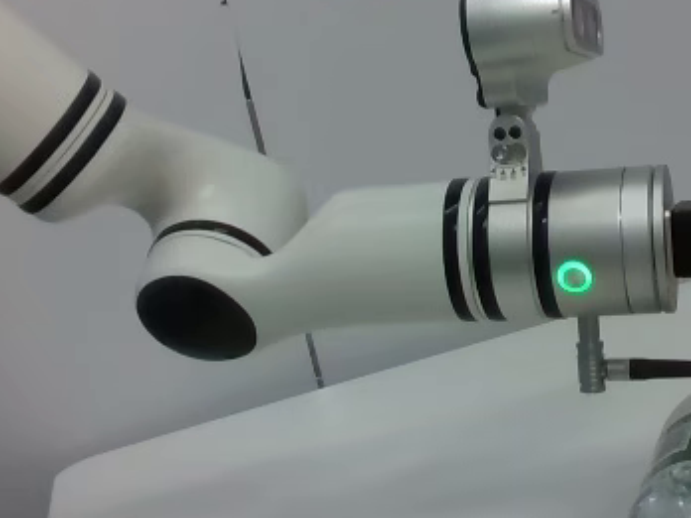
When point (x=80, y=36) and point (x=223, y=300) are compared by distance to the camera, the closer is point (x=223, y=300).
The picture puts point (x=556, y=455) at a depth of 635 mm.
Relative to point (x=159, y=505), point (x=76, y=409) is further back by 162 mm.
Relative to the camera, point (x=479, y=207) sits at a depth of 457 mm.
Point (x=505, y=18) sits 433 mm from the camera.
